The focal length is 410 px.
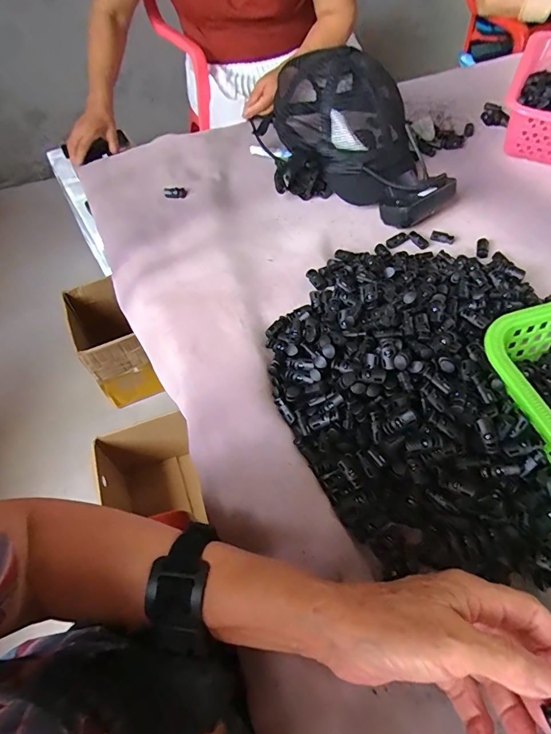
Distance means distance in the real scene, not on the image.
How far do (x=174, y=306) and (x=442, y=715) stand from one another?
1.296 feet

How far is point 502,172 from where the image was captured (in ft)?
2.009

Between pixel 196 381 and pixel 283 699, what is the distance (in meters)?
0.253

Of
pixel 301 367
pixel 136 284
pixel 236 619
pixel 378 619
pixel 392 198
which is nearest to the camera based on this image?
pixel 378 619

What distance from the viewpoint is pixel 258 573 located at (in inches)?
9.77

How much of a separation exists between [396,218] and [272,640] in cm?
45.5

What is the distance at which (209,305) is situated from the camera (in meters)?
0.425

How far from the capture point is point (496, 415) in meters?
0.321

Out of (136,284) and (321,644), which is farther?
(136,284)

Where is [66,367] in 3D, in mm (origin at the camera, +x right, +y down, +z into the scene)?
(-556, 1, 1106)

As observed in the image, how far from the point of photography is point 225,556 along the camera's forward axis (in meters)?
0.260

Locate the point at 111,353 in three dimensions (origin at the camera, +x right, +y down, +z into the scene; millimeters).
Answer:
(-316, -26, 800)

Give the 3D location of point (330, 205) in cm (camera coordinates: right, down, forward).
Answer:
(7.4, -21.9, 56.4)

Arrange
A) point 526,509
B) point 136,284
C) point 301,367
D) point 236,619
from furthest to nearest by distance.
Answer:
1. point 136,284
2. point 301,367
3. point 526,509
4. point 236,619

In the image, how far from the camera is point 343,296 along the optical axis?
41.7cm

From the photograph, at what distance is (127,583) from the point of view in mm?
255

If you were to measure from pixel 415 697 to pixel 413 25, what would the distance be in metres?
2.050

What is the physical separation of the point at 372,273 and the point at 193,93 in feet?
2.727

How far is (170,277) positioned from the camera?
0.461m

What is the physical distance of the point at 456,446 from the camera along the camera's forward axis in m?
0.323

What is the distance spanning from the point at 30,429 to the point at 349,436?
960mm

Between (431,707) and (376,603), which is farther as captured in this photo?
(431,707)

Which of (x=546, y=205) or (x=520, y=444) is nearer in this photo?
(x=520, y=444)
